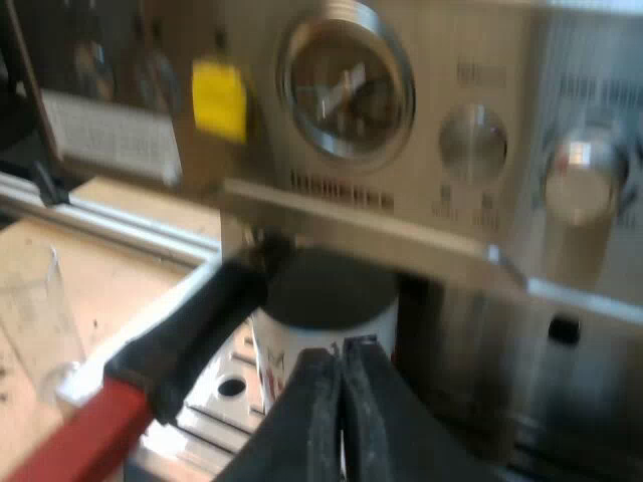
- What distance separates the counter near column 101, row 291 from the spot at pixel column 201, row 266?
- 9.8cm
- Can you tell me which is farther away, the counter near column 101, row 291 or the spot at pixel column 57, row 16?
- The counter near column 101, row 291
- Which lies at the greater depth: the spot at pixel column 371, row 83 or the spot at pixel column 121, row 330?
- The spot at pixel column 121, row 330
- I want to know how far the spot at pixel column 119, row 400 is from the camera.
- 21.6cm
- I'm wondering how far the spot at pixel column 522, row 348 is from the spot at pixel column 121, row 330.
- 34.4cm
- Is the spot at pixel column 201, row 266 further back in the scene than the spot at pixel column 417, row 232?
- Yep
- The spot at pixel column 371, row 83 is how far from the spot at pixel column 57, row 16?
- 12.3cm
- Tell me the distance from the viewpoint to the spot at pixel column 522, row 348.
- 34.5cm
